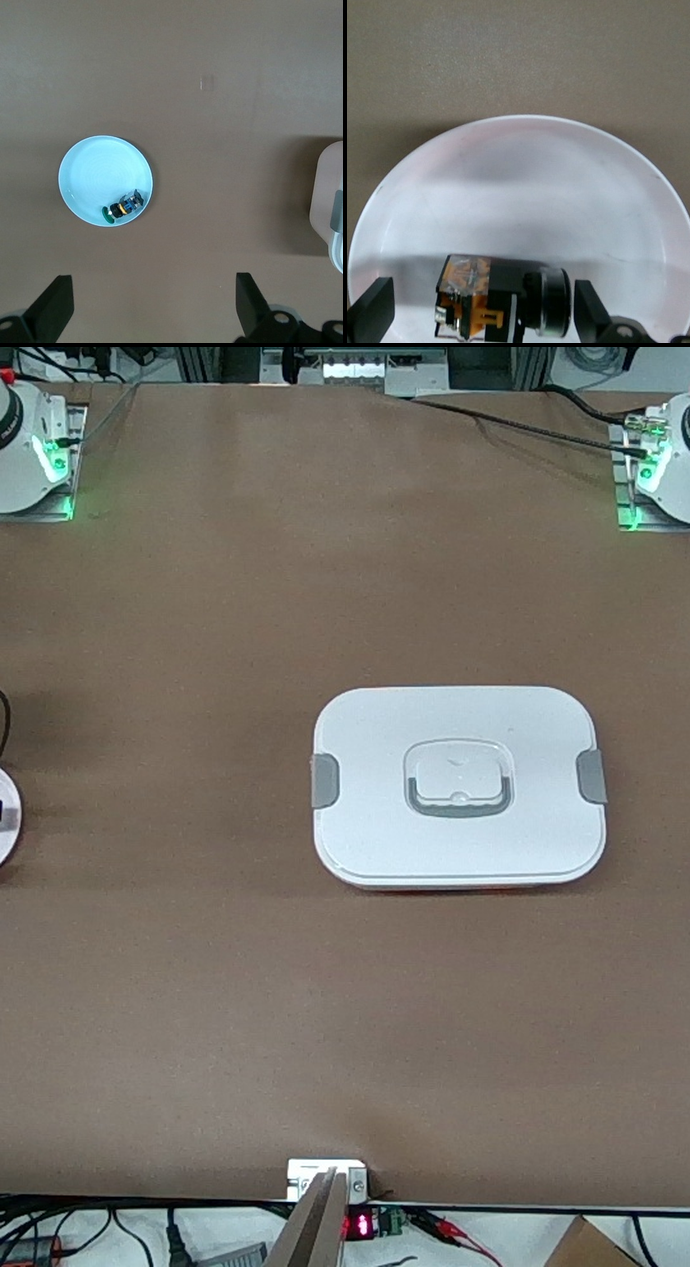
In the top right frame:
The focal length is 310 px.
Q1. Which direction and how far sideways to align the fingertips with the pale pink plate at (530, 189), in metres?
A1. 0.024 metres to the right.

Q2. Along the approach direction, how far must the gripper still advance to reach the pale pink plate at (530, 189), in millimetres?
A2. Still 11 millimetres.

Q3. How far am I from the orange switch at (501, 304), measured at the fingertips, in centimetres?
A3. Around 2.1 centimetres to the orange switch at (501, 304).

